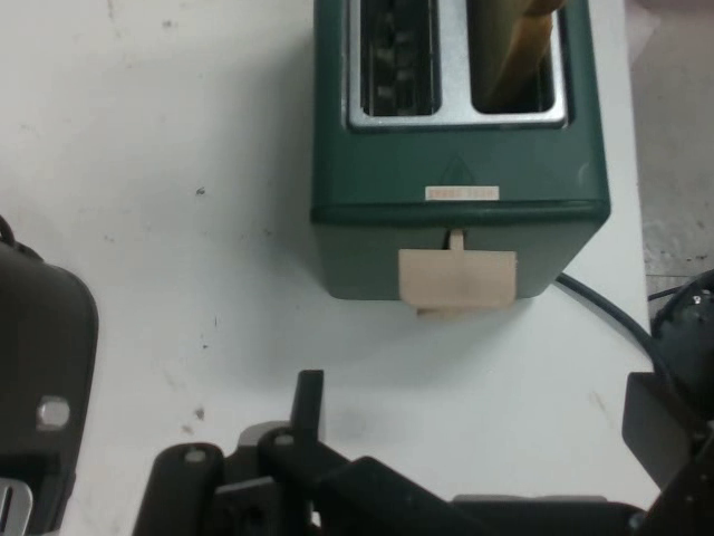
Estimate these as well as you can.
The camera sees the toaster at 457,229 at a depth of 11 in.
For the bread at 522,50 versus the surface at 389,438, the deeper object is the surface at 389,438.
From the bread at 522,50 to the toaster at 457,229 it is 3 in.
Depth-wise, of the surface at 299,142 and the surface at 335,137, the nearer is the surface at 335,137.
